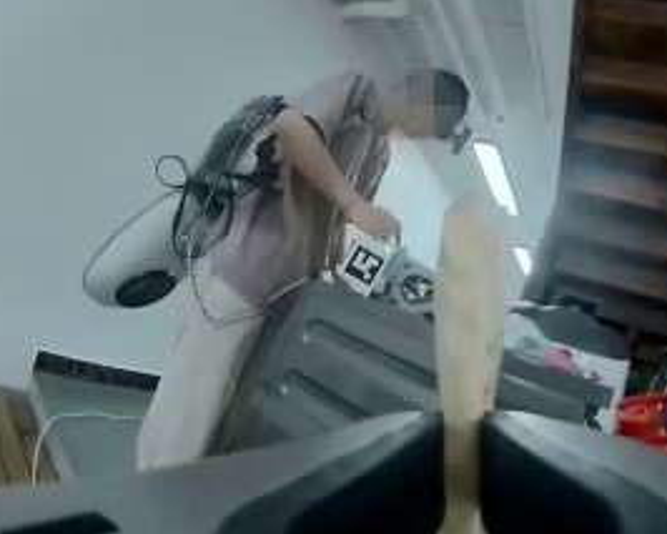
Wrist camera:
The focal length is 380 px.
### Where in the image do you see the toothbrush, and how far from the camera (in millimetres)?
[472, 304], 101 millimetres

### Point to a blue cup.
no blue cup visible

